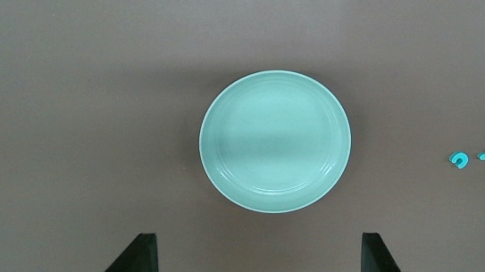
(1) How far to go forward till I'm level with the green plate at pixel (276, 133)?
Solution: 12.2 inches.
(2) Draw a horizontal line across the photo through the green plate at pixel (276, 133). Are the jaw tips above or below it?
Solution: Below.
